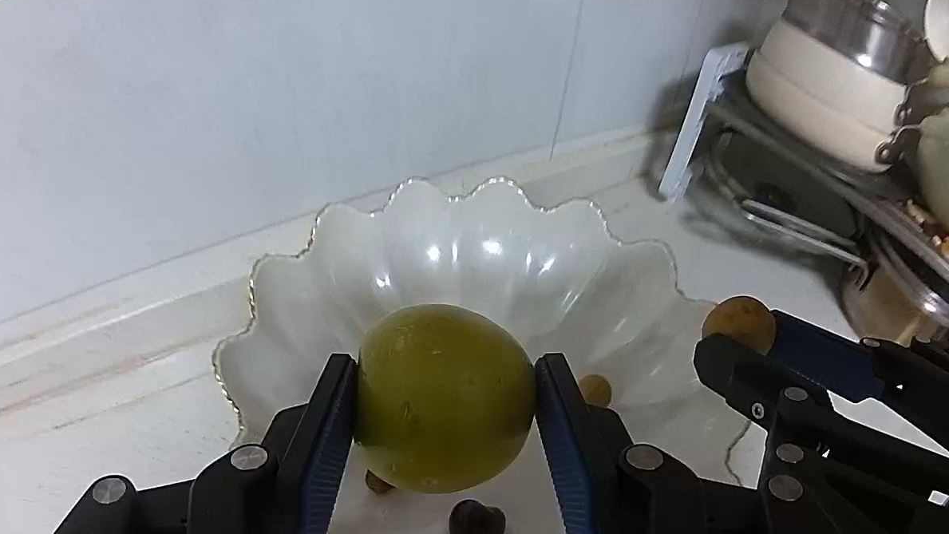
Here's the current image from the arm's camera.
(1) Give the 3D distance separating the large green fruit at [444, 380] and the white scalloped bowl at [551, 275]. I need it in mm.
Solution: 253 mm.
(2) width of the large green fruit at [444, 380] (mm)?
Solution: 38 mm.
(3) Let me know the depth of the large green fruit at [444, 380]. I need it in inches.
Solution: 3.8 in.
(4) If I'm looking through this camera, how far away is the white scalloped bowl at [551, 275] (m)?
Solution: 0.337 m.
